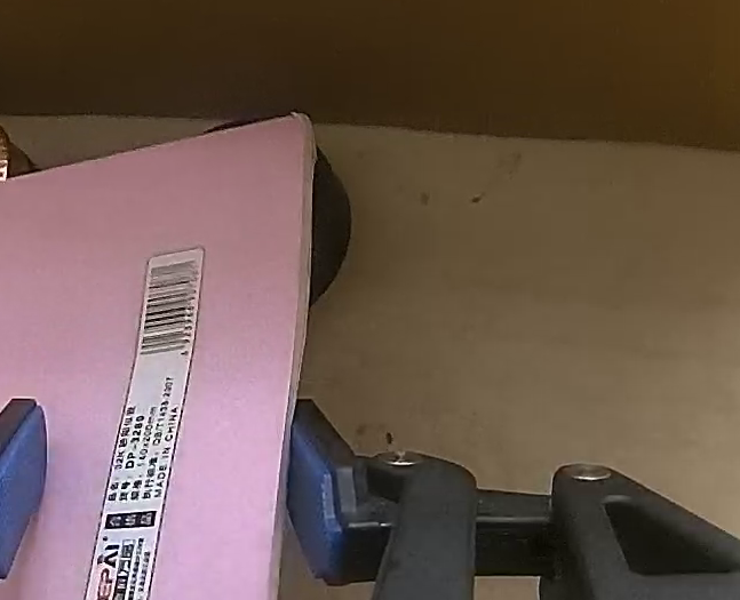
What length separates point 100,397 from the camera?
0.139m

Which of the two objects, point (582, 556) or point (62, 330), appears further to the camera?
point (62, 330)

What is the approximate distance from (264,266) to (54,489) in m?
0.052

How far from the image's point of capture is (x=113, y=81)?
273 millimetres

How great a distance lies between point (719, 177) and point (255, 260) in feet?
0.456

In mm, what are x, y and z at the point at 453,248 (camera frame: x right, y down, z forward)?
(23, -14, 236)

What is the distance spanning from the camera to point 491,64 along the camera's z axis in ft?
0.706

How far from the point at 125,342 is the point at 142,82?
15.2 centimetres

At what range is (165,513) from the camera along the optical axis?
124 millimetres

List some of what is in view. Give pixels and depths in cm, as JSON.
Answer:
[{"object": "table", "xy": [739, 350], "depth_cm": 19.8}]

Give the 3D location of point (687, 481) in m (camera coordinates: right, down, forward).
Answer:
(0.077, 0.043, 0.190)

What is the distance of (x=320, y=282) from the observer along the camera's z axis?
0.241 m

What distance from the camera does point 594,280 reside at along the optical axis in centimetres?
21.9

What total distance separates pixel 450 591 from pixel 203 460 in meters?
0.063

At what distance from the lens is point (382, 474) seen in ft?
0.347

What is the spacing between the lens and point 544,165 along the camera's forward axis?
23.7 centimetres

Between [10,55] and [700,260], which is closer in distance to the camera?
[700,260]

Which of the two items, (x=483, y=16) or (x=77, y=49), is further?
(x=77, y=49)
